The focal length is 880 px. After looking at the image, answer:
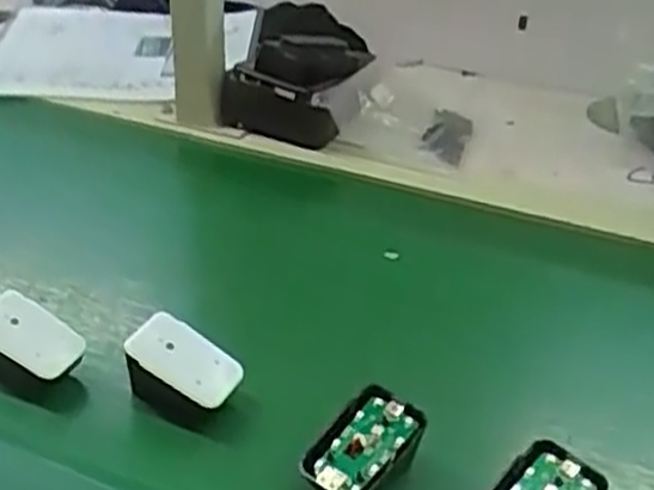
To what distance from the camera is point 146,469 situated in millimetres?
504

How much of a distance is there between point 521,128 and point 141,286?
1.300ft

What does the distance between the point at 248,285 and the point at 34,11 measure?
0.417m

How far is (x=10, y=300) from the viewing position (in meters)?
0.533

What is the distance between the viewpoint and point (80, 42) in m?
0.935

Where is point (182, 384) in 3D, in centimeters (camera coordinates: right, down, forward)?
(-8.7, 8.3, 52.4)

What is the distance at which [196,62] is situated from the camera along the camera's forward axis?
75.9 centimetres

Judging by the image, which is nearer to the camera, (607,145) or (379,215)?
(379,215)

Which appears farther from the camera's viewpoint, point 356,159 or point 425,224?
point 356,159

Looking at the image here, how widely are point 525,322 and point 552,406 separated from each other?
0.083 m

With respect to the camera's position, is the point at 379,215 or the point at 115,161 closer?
the point at 379,215

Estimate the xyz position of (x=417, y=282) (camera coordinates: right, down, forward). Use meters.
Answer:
(0.074, 0.031, 0.737)

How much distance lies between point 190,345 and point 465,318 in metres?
0.297

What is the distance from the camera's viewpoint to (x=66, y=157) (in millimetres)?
866

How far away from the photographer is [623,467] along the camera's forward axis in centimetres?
75.0

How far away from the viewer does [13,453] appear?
0.506m

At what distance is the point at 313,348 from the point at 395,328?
80 millimetres

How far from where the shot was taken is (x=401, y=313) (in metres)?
0.764

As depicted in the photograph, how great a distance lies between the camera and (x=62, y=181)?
2.876ft

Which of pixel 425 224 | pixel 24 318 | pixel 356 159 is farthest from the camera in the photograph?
pixel 356 159

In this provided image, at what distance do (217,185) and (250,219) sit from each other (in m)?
0.045

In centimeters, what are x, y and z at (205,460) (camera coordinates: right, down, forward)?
(-7.0, 12.4, 50.6)

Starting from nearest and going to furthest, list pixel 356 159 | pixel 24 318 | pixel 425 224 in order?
pixel 24 318 < pixel 425 224 < pixel 356 159
